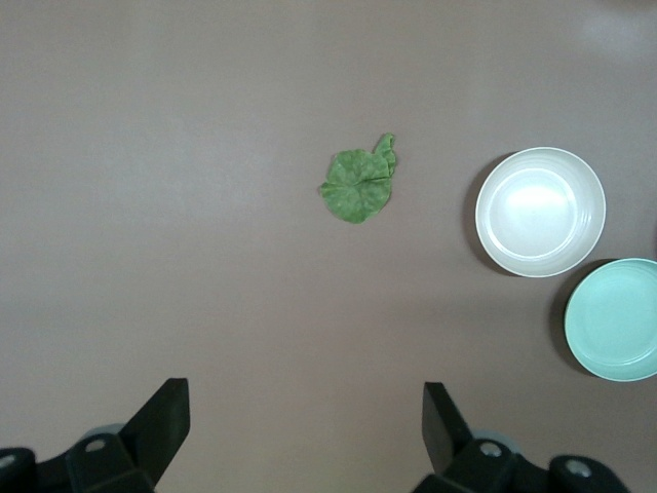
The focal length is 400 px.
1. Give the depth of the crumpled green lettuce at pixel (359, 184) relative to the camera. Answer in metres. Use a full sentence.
The crumpled green lettuce at pixel (359, 184) lies at roughly 0.622 m from the camera.
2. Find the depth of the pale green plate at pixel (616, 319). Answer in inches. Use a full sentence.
Seen from the camera, the pale green plate at pixel (616, 319) lies at a depth of 25.0 in.
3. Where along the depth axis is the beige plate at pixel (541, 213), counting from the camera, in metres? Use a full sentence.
The estimated depth of the beige plate at pixel (541, 213) from the camera is 0.617 m.
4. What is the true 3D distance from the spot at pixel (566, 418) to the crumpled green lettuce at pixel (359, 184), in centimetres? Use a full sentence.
Taking depth into account, the spot at pixel (566, 418) and the crumpled green lettuce at pixel (359, 184) are 52.1 cm apart.
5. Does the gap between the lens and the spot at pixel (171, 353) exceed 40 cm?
Yes
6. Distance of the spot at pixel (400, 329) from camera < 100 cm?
Yes
